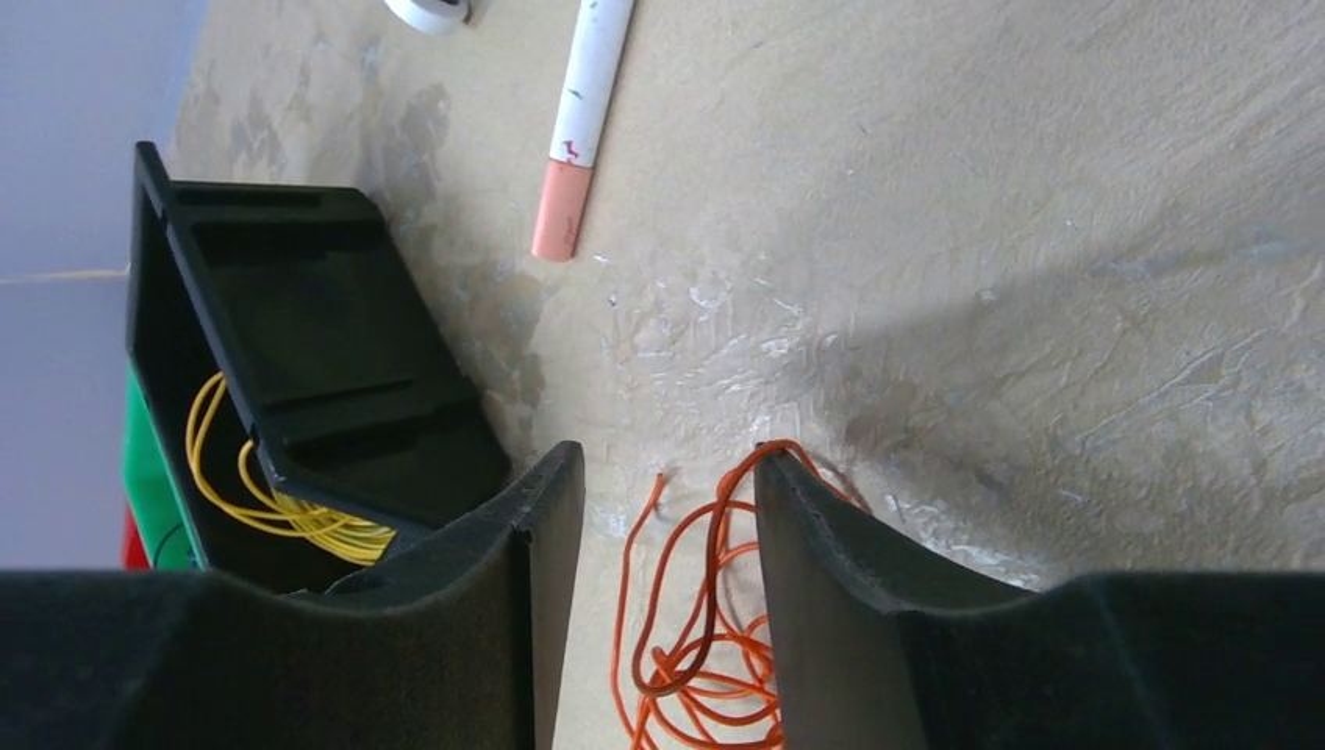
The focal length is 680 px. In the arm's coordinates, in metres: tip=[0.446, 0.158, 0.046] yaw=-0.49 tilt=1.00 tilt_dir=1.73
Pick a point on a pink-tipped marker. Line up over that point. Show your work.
Pink-tipped marker: at (572, 149)
Spot straight below the gripper: (757, 430)
Offset right in the picture ~ -0.056 m
Offset up in the picture ~ 0.075 m
Picture right, in the arm's axes = (cos(yaw), sin(yaw)) = (cos(-0.49), sin(-0.49)) = (0.882, -0.471)
Picture up, in the arm's axes = (-sin(yaw), cos(yaw)) = (0.471, 0.882)
Move = offset right * picture right + offset up * picture up = -0.056 * (0.882, -0.471) + 0.075 * (0.471, 0.882) = (-0.014, 0.093) m
Target = tip + move = (0.446, 0.158) + (-0.014, 0.093) = (0.432, 0.251) m
Distance to move = sqrt((-0.014)**2 + 0.093**2) = 0.094 m
Lined up already (within 0.02 m)? 0.094 >= 0.02, so no
